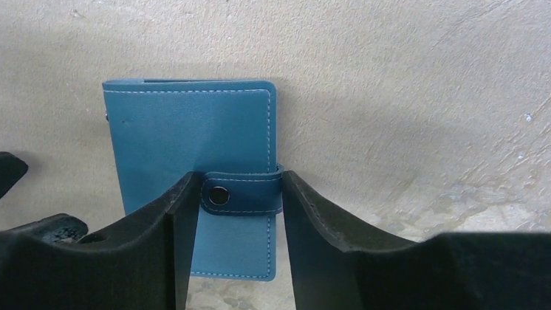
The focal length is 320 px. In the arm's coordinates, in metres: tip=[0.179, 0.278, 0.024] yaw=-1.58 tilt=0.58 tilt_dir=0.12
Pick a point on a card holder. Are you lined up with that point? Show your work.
Card holder: at (190, 125)
Going straight down, the gripper lands at: (240, 177)
Error right in the image: about -0.022 m
Error up in the image: about 0.025 m
Image right, in the arm's axes = (cos(yaw), sin(yaw)) = (cos(-1.58), sin(-1.58)) = (-0.009, -1.000)
Image up, in the arm's axes = (-sin(yaw), cos(yaw)) = (1.000, -0.009)
Move = error right * image right + error up * image up = -0.022 * (-0.009, -1.000) + 0.025 * (1.000, -0.009) = (0.025, 0.022) m
Goal = tip + move = (0.179, 0.278) + (0.025, 0.022) = (0.204, 0.300) m
Length of the move = sqrt(0.025^2 + 0.022^2) = 0.033 m
Lined up (within 0.02 m)? 0.033 >= 0.02, so no
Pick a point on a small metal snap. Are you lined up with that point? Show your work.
Small metal snap: at (218, 194)
Going straight down, the gripper lands at: (240, 177)
Error right in the image: about -0.010 m
Error up in the image: about -0.007 m
Image right, in the arm's axes = (cos(yaw), sin(yaw)) = (cos(-1.58), sin(-1.58)) = (-0.009, -1.000)
Image up, in the arm's axes = (-sin(yaw), cos(yaw)) = (1.000, -0.009)
Move = error right * image right + error up * image up = -0.010 * (-0.009, -1.000) + (-0.007) * (1.000, -0.009) = (-0.007, 0.010) m
Goal = tip + move = (0.179, 0.278) + (-0.007, 0.010) = (0.172, 0.288) m
Length of the move = sqrt((-0.007)^2 + 0.010^2) = 0.012 m
Lined up (within 0.02 m)? 0.012 < 0.02, so yes
